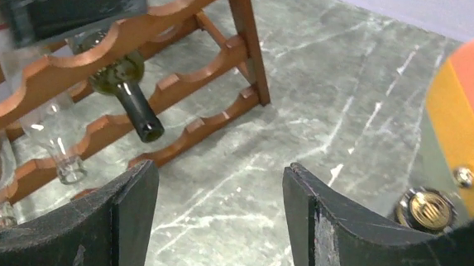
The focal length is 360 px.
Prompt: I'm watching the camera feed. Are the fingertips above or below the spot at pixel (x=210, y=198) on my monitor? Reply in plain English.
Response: In the picture, the fingertips are above the spot at pixel (x=210, y=198).

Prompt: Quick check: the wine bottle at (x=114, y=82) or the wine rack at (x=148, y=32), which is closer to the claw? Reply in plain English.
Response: The closer one is the wine rack.

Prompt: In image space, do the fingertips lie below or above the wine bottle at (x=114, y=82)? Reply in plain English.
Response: In the picture, the fingertips are below the wine bottle at (x=114, y=82).

